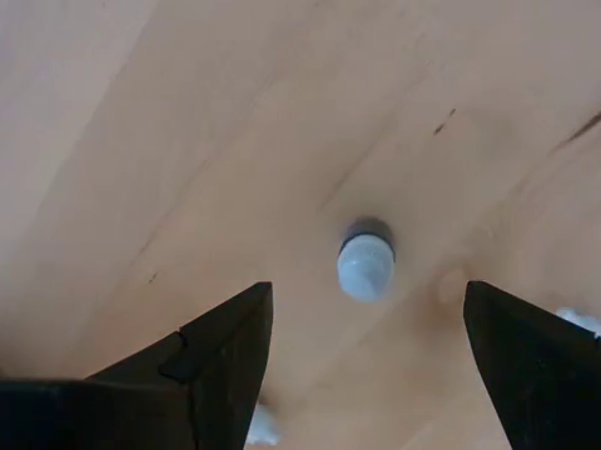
(1) My hand camera: how far up or down to the tiny white-capped dropper bottle at x=366, y=261 from my aim? Report lengths in mm.
Solution: 4 up
(2) The tiny white-capped dropper bottle at x=366, y=261 sideways from the fingers: how far? Report lengths in mm.
Solution: 4 to the right
(3) What's the along-axis gap between the gripper tips and the tiny white-capped dropper bottle at x=366, y=261? Report lengths in mm.
Solution: 16
